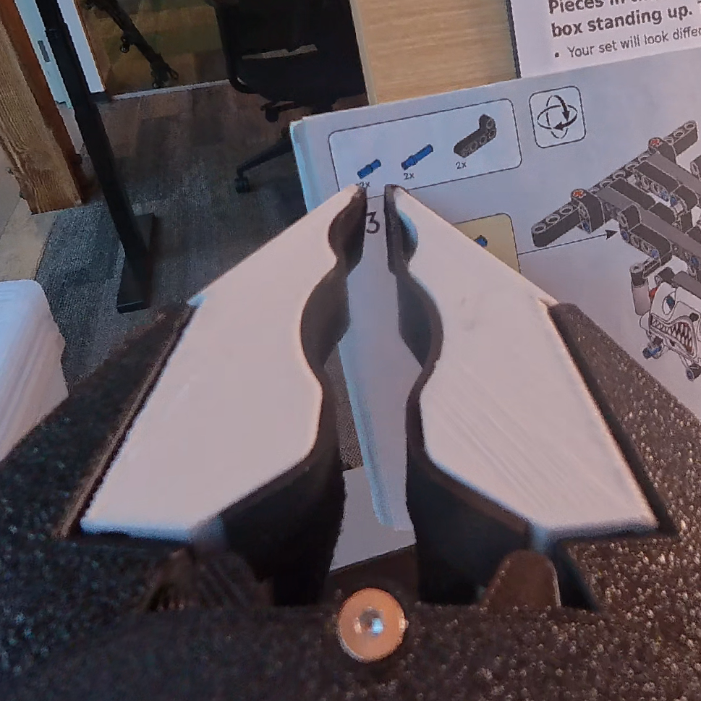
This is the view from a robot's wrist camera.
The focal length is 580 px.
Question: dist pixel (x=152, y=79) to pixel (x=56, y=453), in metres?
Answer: 3.849m

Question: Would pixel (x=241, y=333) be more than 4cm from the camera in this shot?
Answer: yes

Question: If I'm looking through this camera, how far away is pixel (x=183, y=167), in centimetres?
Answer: 246.7cm

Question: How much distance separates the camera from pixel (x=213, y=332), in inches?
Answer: 3.7in

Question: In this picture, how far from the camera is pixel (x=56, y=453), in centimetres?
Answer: 7.7cm

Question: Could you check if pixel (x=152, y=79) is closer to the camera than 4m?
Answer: yes

